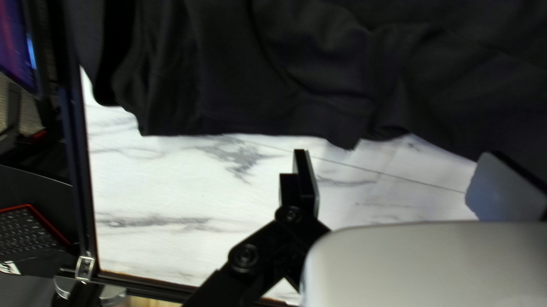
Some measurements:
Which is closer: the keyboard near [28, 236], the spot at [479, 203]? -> the spot at [479, 203]
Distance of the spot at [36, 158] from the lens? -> approx. 88.3 centimeters
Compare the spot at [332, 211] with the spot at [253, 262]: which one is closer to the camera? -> the spot at [253, 262]
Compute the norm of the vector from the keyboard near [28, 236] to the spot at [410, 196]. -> approx. 77.0 centimeters
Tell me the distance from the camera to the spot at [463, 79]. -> approx. 25.3 centimeters
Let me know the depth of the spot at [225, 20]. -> approx. 19.6 centimeters
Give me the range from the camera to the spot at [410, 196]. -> approx. 34.8 centimeters
